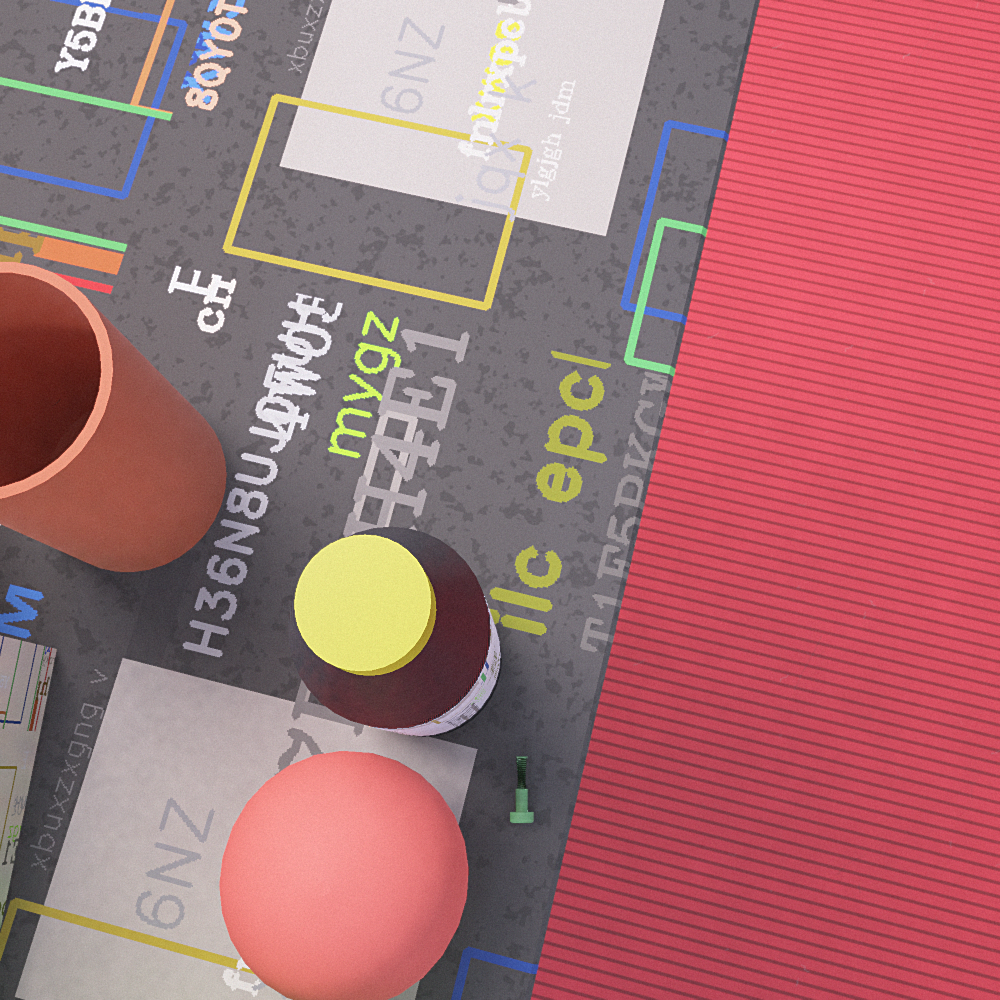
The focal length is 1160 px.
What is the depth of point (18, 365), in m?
0.359
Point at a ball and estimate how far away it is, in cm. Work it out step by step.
Position in the image: (343, 878)
Edges: (220, 875), (467, 875)
Size in the image = 467 - 220 = 247 px
Actual size ≈ 6.9 cm
Depth = focal length * actual size / size in the image = 1160 * 6.9 / 247 = 32.4 cm
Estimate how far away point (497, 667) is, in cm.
36.3
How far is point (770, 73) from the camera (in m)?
1.456
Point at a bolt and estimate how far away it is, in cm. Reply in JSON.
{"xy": [521, 796], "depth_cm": 37.4}
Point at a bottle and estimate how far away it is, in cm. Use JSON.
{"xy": [395, 633], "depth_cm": 25.2}
